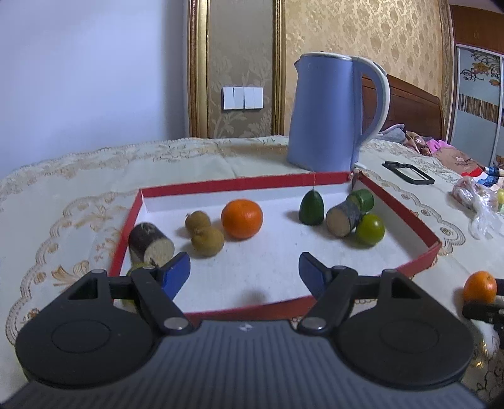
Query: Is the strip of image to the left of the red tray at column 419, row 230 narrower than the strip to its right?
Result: No.
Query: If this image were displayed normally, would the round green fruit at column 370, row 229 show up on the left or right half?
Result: Right.
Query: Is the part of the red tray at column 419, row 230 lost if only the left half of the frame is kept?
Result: Yes.
